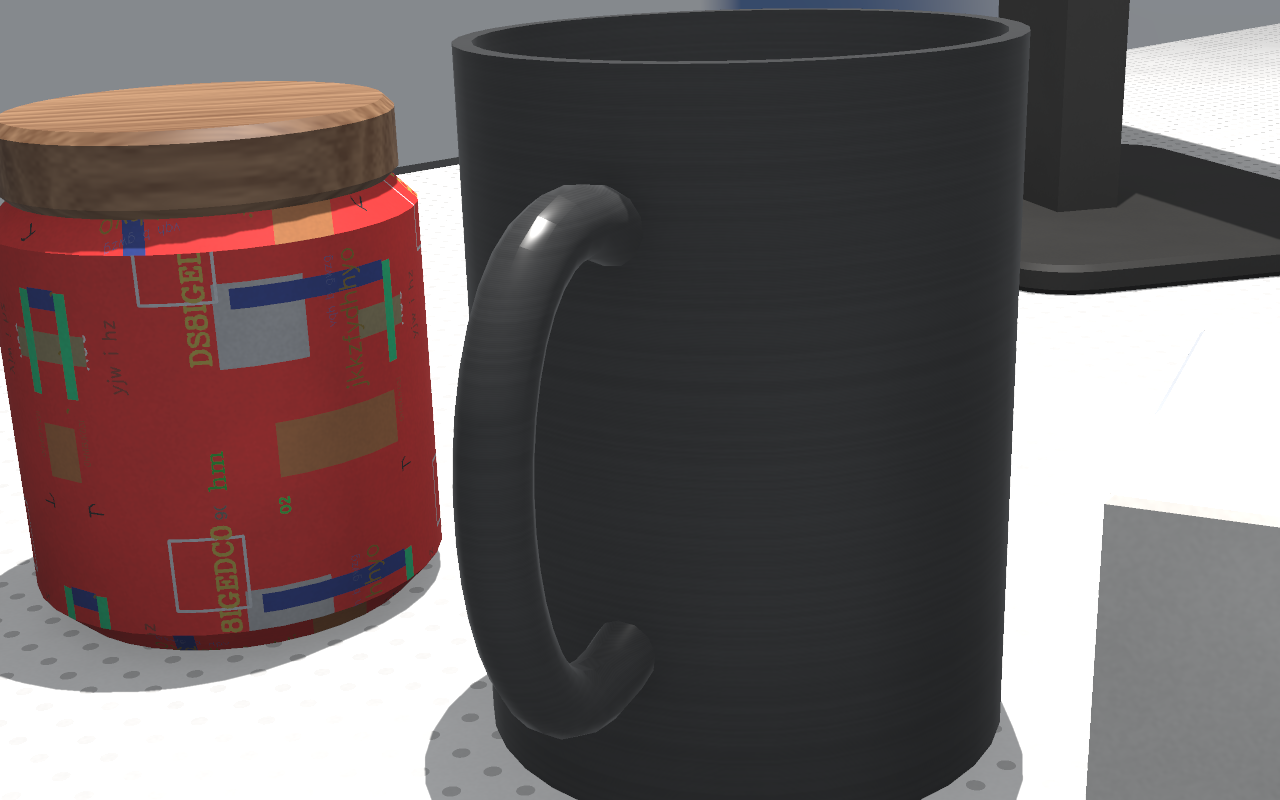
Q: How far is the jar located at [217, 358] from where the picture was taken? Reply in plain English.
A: About 11.0 inches.
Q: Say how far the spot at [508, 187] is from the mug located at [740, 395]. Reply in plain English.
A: It's about 1.7 inches.
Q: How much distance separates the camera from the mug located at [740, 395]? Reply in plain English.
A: 8.6 inches or so.
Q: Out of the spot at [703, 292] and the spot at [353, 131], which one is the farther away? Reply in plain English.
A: The spot at [353, 131] is deeper.
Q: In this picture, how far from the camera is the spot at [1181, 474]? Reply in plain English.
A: I'd say 6.6 inches.
